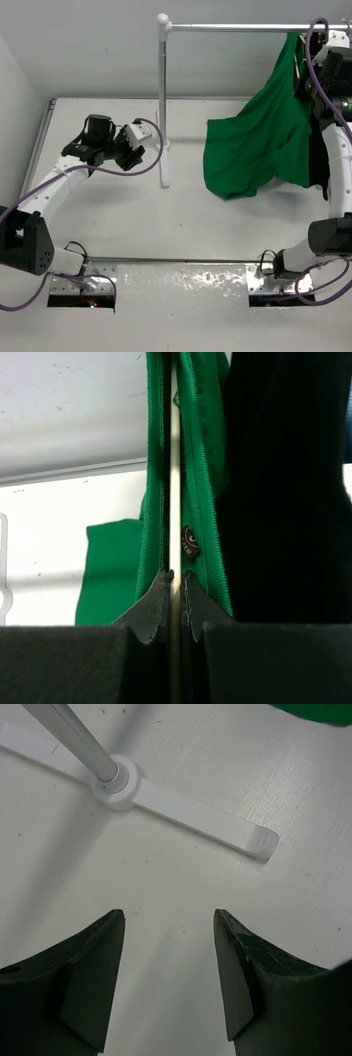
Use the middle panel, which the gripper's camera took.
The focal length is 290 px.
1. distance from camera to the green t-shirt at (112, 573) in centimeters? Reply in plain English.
The camera is 55.0cm from the green t-shirt at (112, 573).
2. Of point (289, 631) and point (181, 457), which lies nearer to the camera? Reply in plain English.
Point (289, 631) is in front.
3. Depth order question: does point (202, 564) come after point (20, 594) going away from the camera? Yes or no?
No.
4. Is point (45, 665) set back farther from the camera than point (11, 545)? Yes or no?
No.
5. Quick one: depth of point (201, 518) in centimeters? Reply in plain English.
It's roughly 13.2cm from the lens.
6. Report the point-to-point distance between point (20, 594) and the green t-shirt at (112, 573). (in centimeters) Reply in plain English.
About 18.6cm apart.
